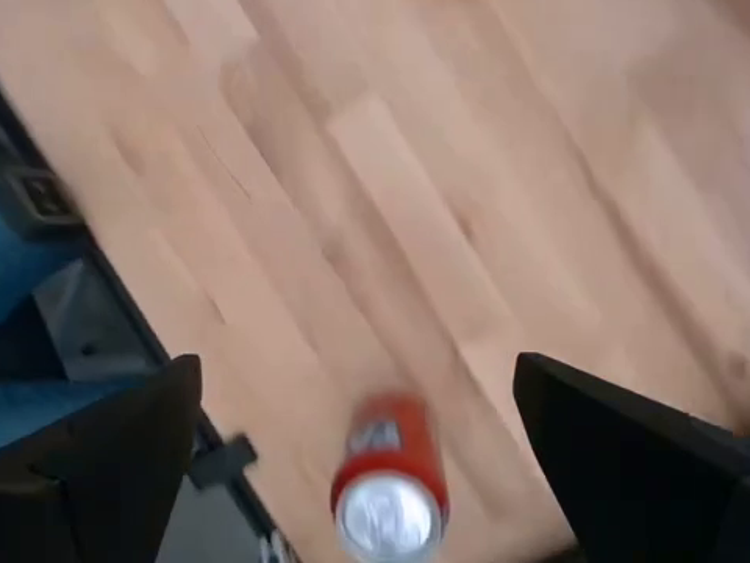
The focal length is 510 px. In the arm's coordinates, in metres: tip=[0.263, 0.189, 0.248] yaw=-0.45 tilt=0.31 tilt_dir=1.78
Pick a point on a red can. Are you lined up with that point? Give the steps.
Red can: at (388, 491)
Going straight down, the gripper lands at: (402, 270)
Gap right in the picture ~ -0.001 m
Gap up in the picture ~ -0.105 m
Picture right, in the arm's axes = (cos(yaw), sin(yaw)) = (cos(-0.45), sin(-0.45)) = (0.900, -0.435)
Picture up, in the arm's axes = (-sin(yaw), cos(yaw)) = (0.435, 0.900)
Move = gap right * picture right + gap up * picture up = -0.001 * (0.900, -0.435) + (-0.105) * (0.435, 0.900) = (-0.047, -0.094) m
Goal = tip + move = (0.263, 0.189) + (-0.047, -0.094) = (0.216, 0.095) m
Length of the move = sqrt((-0.047)**2 + (-0.094)**2) = 0.105 m
Lined up (within 0.02 m)? 0.105 >= 0.02, so no
